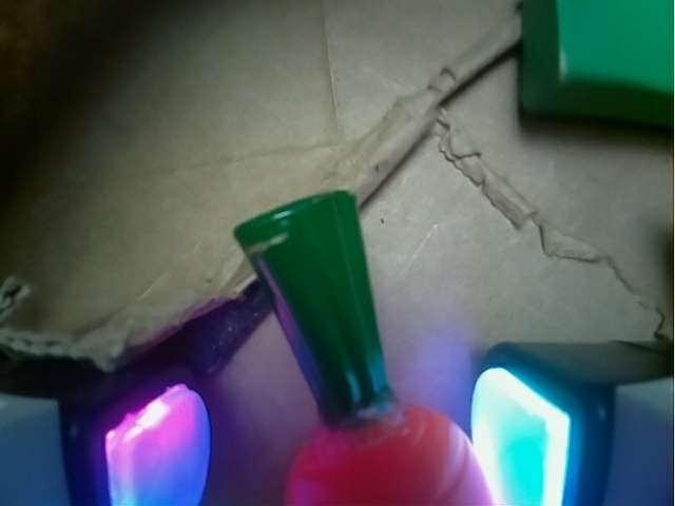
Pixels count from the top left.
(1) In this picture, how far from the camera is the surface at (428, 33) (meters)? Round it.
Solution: About 0.07 m from the camera.
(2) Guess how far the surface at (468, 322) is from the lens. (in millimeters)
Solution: Maybe 66 mm.
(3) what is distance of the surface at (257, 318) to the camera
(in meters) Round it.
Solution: I'd say 0.07 m.
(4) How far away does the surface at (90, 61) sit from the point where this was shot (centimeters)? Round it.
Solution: Close to 9 cm.
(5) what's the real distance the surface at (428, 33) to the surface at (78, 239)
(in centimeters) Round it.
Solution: Best guess: 9 cm.
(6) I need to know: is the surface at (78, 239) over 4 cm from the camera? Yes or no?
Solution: yes
